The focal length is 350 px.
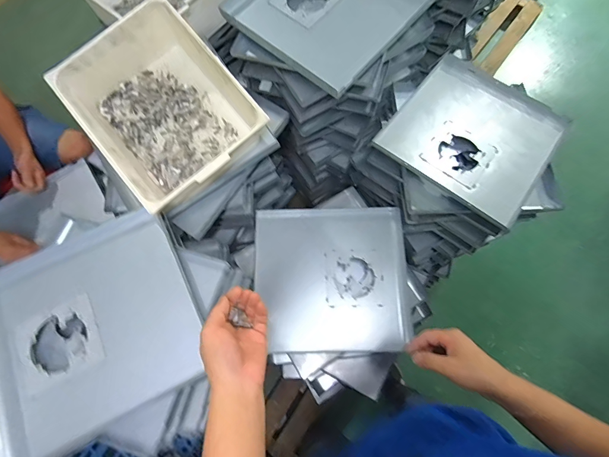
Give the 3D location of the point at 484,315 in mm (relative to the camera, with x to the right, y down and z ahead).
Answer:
(679, 329, 1317)

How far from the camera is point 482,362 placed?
47.4 centimetres

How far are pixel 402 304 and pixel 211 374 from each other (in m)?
0.51

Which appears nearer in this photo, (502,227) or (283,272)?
(502,227)

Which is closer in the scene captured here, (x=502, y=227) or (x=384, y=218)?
(x=502, y=227)

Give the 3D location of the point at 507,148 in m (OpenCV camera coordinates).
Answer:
(0.442, -0.174, 0.759)

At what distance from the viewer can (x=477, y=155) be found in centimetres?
76.1

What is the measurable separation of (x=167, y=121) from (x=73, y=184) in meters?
0.44

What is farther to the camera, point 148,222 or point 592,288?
point 592,288

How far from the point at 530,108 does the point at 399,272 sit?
0.48 meters

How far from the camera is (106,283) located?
0.61 metres

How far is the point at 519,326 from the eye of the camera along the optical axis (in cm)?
131.1

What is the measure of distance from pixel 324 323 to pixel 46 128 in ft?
3.29

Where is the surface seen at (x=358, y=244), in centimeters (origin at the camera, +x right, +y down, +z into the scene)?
(12.7, 3.8, 82.0)

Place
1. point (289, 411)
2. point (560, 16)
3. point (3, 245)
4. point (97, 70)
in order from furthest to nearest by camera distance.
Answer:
point (560, 16), point (289, 411), point (3, 245), point (97, 70)

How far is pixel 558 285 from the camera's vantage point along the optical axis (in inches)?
53.02

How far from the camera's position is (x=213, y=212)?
2.481ft

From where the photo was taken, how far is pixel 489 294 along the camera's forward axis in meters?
1.33

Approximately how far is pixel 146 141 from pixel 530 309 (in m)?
1.43

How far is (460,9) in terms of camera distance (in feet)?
3.63

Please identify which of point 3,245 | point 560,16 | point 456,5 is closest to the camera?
point 3,245

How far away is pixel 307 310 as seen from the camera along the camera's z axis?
0.79m

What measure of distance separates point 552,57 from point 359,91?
1.52 metres
